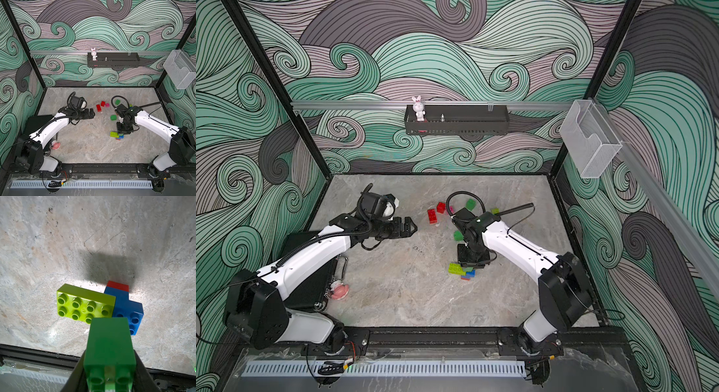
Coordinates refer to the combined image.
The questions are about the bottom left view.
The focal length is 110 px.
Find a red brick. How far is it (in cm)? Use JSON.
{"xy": [117, 285], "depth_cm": 15.9}
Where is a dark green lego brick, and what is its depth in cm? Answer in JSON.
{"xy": [110, 345], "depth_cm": 7.3}
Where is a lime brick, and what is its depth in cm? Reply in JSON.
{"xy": [85, 301], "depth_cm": 11.3}
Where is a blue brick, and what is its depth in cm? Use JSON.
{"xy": [126, 304], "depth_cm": 11.9}
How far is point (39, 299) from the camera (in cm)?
19.9
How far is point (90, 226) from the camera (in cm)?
13.9
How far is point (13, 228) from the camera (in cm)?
15.0
